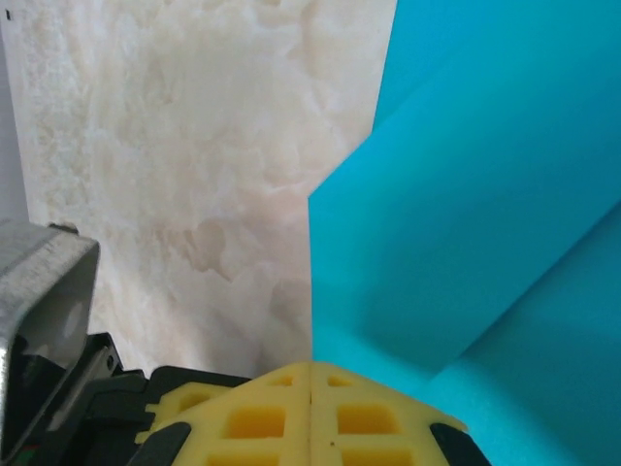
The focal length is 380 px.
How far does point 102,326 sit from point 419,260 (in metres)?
0.32

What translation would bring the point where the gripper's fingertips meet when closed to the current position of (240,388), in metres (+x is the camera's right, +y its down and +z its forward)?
(-0.015, -0.005, -0.017)

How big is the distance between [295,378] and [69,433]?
84mm

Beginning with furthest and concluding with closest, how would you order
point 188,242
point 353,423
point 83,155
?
1. point 83,155
2. point 188,242
3. point 353,423

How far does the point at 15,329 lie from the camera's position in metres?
0.07

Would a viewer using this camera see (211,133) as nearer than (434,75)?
No

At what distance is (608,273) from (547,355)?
0.070 ft

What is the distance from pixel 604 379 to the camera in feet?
0.24

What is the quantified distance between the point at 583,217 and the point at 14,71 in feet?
1.95

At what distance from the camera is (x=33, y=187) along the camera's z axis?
1.548ft

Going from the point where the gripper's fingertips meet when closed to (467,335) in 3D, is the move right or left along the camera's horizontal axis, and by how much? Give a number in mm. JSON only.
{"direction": "right", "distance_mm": 38}

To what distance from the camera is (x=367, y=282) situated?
114 mm

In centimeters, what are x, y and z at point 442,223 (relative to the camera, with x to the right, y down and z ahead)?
(3.2, -0.3, 9.4)

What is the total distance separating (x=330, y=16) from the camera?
11.1 centimetres

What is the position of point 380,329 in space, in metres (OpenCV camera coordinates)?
(0.021, 0.027, 0.112)

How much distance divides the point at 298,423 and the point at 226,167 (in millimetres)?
119

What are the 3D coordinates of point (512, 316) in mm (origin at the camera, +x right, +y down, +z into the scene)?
(45, 18, 85)

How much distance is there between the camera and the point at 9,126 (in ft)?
1.69

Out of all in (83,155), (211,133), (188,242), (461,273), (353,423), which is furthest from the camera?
(83,155)

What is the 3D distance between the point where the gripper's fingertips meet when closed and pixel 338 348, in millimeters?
35

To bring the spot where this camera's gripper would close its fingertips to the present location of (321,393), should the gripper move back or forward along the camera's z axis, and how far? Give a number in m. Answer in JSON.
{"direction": "back", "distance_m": 0.020}

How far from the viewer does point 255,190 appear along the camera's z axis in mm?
148

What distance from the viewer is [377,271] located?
0.11 meters

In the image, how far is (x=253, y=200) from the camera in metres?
0.15

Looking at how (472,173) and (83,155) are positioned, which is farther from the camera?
(83,155)

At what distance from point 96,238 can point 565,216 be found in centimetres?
32.4

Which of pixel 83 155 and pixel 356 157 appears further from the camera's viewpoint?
pixel 83 155
